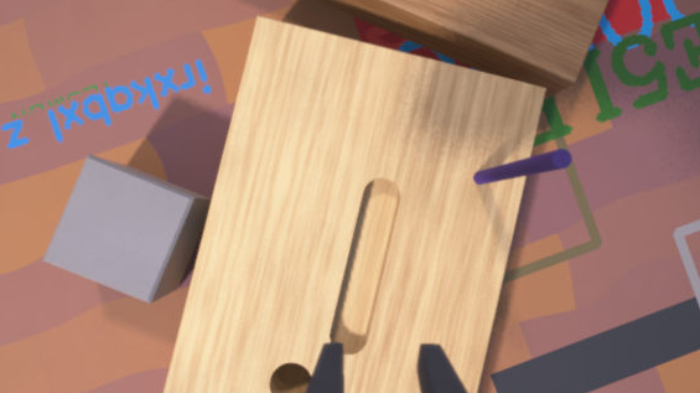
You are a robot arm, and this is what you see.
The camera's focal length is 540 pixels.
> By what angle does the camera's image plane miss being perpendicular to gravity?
5 deg.
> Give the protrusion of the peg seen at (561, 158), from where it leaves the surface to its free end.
6 cm.
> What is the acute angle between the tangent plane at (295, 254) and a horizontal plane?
0 deg.
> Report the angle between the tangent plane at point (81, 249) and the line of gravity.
90 deg.
